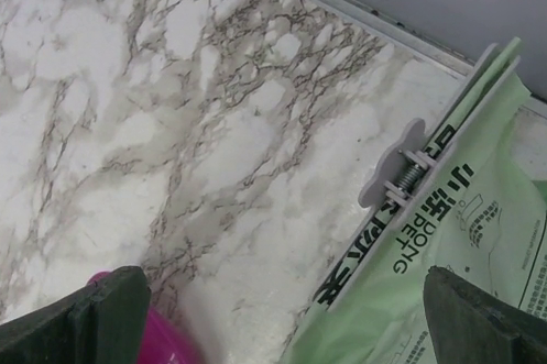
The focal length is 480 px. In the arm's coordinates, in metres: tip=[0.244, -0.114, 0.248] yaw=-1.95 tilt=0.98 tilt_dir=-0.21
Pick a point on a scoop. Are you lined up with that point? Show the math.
Scoop: pixel (166, 359)
Spot straight below the gripper: (331, 271)
Gap right in the image ~ -0.156 m
Gap up in the image ~ -0.071 m
Image right, in the arm's axes = (cos(yaw), sin(yaw)) = (cos(-1.95), sin(-1.95)) = (-0.370, -0.929)
Image up, in the arm's axes = (-sin(yaw), cos(yaw)) = (0.929, -0.370)
Move = gap right * image right + gap up * image up = -0.156 * (-0.370, -0.929) + (-0.071) * (0.929, -0.370) = (-0.008, 0.171) m
Target = tip + move = (0.244, -0.114) + (-0.008, 0.171) = (0.236, 0.057) m
Length of the move = sqrt((-0.008)**2 + 0.171**2) = 0.171 m
Lined up (within 0.02 m)? 0.171 >= 0.02, so no
